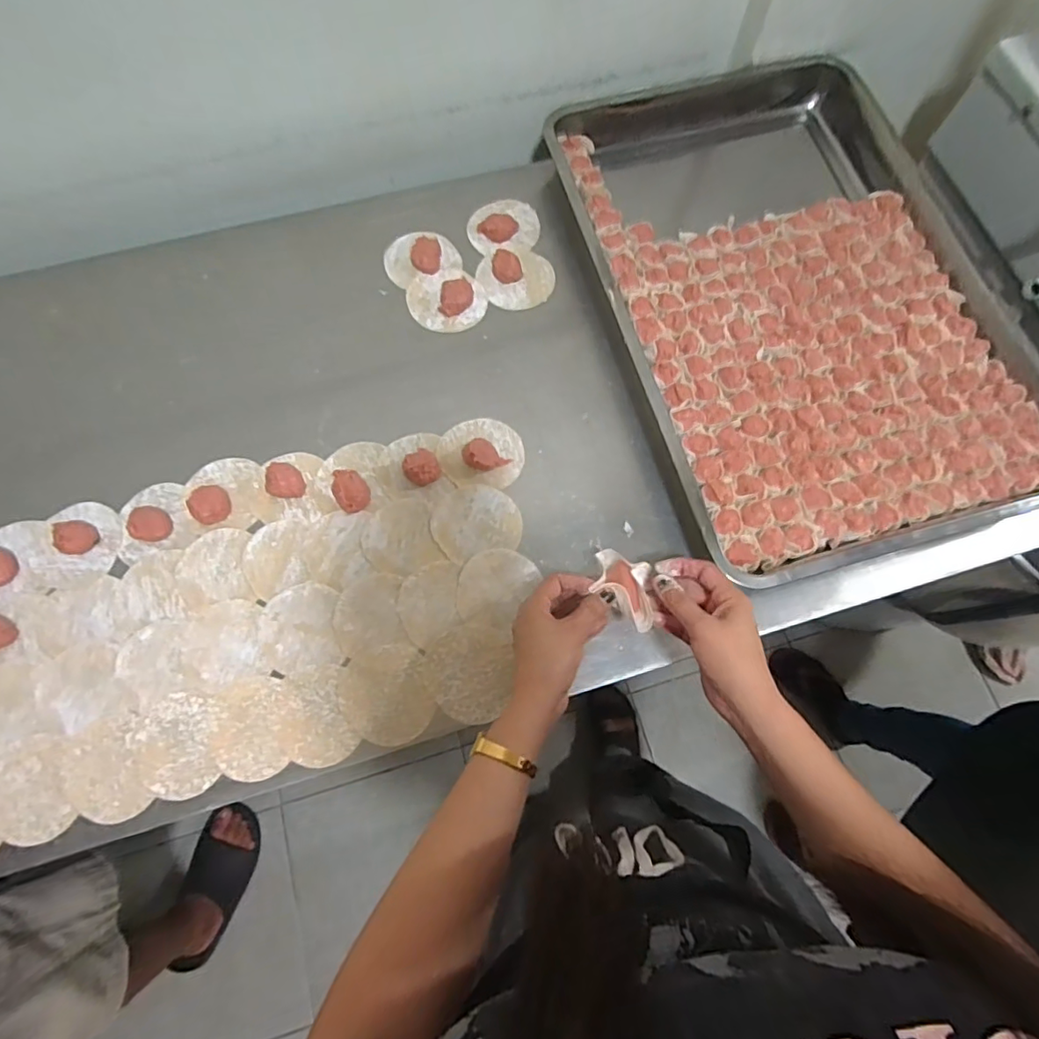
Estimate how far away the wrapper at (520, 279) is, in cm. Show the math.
Endpoints: (475, 278), (555, 278)
Real size ≈ 9.2 cm
Size in pixels = 555 - 475 = 80 px
Focal length ≈ 550 px
Depth = focal length × real size / size in pixels = 550 × 9.2 / 80 = 63.2 cm
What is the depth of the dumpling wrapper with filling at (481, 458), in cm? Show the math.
Endpoints: (437, 452), (524, 452)
Real size ≈ 8.8 cm
Size in pixels = 524 - 437 = 87 px
Depth = focal length × real size / size in pixels = 550 × 8.8 / 87 = 55.6 cm
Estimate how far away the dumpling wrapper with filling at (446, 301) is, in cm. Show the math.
Endpoints: (406, 301), (487, 301)
Real size ≈ 9.1 cm
Size in pixels = 487 - 406 = 81 px
Depth = focal length × real size / size in pixels = 550 × 9.1 / 81 = 61.8 cm
